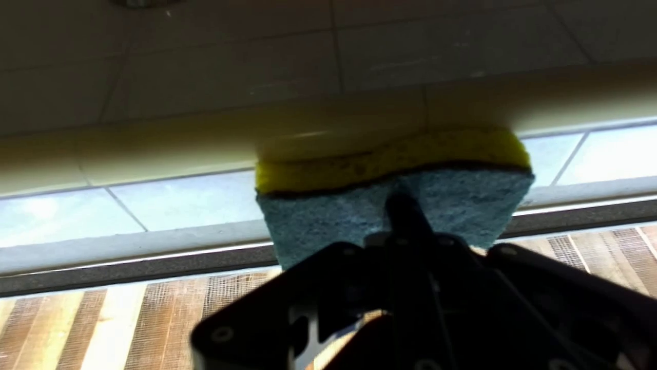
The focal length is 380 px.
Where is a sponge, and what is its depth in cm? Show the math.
Location: (462, 168)
Edges: (262, 210), (532, 182)
Apparent size = sqrt((532 - 262)**2 + (210 - 182)**2) = 271 px
Actual size ~ 11.3 cm
Depth = focal length * actual size / apparent size = 380 * 11.3 / 271 = 15.8 cm
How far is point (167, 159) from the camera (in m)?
0.163
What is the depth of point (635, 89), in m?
0.158
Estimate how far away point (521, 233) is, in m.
0.294
